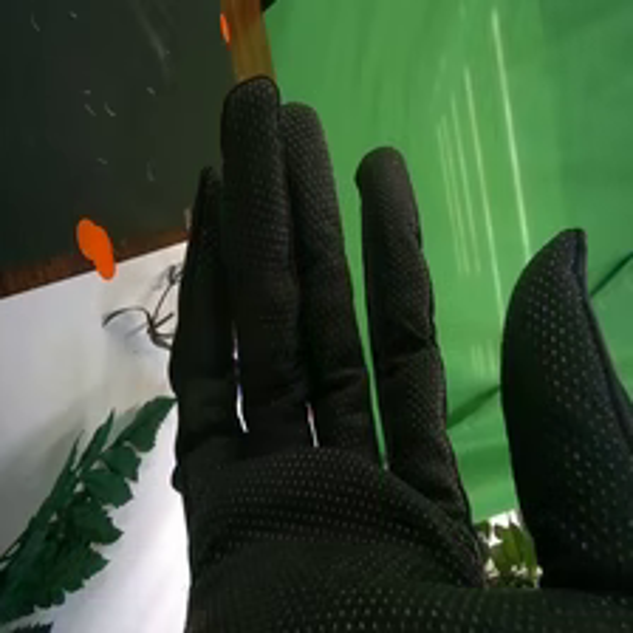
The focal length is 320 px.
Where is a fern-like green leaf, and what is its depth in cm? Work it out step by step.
Pixel: (89, 510)
Opposite edges: (52, 490), (121, 535)
Span in the image = √((121 - 52)² + (535 - 490)²) = 82 px
Real span ≈ 3.5 cm
Distance from the camera = focal length × real span / span in the image = 320 × 3.5 / 82 = 13.7 cm
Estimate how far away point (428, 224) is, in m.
1.24
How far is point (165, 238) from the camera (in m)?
0.23
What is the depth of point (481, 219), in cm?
119.4
